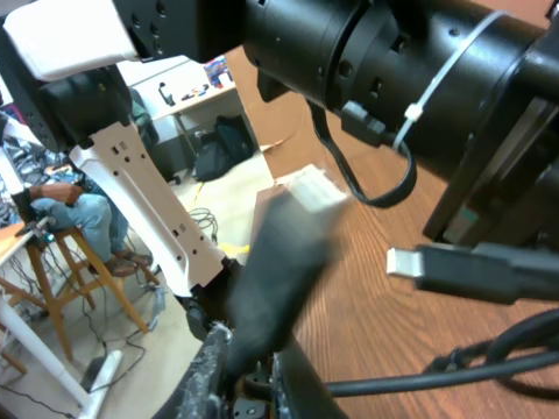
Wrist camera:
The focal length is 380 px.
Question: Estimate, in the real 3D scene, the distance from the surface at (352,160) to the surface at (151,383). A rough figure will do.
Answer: 1.24 m

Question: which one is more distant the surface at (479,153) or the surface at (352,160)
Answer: the surface at (352,160)

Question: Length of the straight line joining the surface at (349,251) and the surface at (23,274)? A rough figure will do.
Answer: 2.09 m

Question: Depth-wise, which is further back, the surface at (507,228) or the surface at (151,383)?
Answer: the surface at (151,383)

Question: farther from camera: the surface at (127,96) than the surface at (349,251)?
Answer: no

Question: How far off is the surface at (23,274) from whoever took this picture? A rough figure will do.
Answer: 2.03 m

